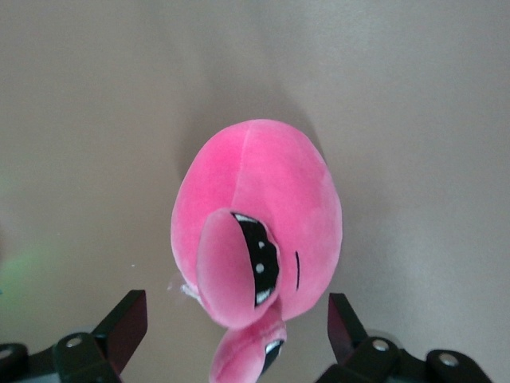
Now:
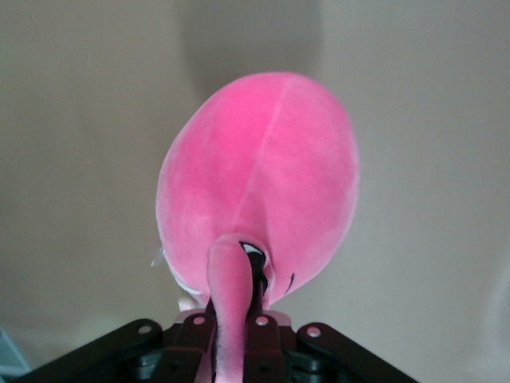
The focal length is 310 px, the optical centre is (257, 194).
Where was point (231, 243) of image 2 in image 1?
moved
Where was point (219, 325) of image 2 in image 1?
on the gripper
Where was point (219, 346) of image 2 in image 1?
moved
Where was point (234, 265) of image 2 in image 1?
moved
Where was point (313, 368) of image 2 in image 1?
on the gripper
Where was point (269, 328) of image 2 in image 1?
on the gripper
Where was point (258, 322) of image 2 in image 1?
on the gripper
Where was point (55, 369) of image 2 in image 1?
on the gripper
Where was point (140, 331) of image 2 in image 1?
on the gripper
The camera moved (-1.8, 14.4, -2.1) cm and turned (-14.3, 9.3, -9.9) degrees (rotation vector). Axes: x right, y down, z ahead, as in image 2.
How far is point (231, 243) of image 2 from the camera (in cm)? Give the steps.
Same point in image 1: it moved, so can't triangulate
Depth ≈ 19.5 cm
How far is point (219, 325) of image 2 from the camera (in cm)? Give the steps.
Same point in image 1: it moves with the camera, so can't triangulate
Depth ≈ 12.5 cm
